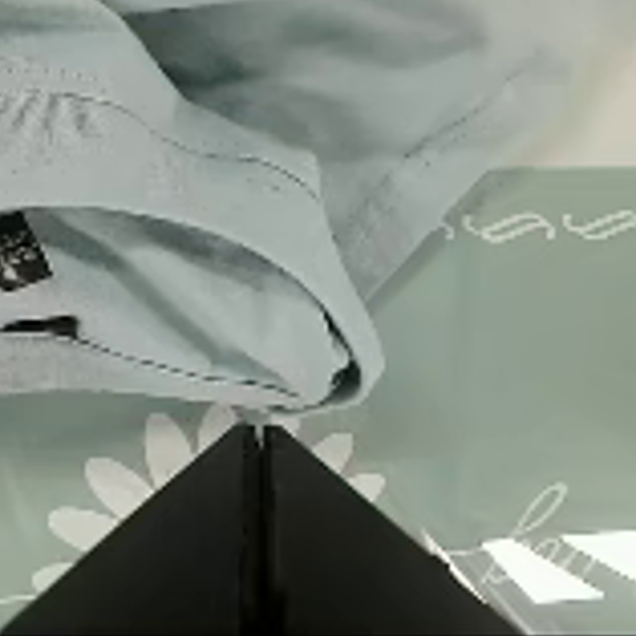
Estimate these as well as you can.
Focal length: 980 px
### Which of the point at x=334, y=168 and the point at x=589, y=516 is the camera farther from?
point at x=589, y=516

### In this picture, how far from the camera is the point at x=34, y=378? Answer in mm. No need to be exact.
242

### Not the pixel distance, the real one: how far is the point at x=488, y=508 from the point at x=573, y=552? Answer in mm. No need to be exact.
41

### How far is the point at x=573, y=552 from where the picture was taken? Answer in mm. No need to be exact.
351

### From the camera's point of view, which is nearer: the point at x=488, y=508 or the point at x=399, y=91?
point at x=399, y=91

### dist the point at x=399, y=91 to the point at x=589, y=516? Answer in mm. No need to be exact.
168

